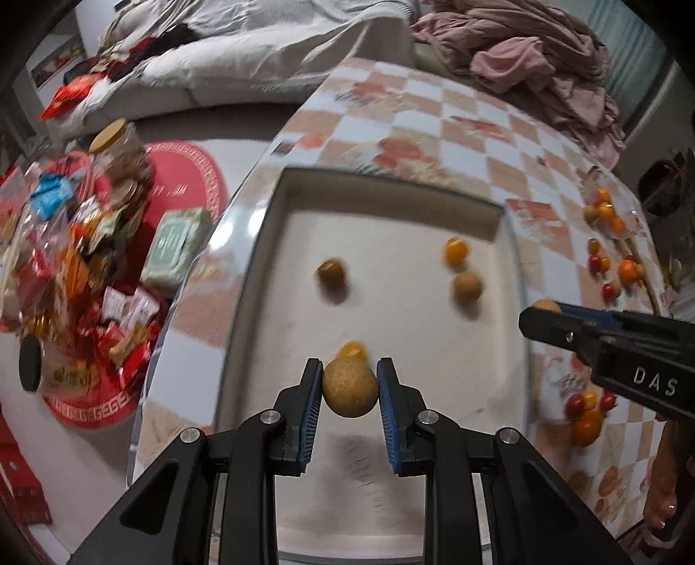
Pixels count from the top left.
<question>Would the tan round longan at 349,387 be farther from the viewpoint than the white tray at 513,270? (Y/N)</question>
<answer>N</answer>
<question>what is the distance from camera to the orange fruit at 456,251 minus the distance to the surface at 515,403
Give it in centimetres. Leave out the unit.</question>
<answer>4.3</answer>
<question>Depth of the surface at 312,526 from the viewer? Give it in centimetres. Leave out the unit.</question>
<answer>13.6</answer>
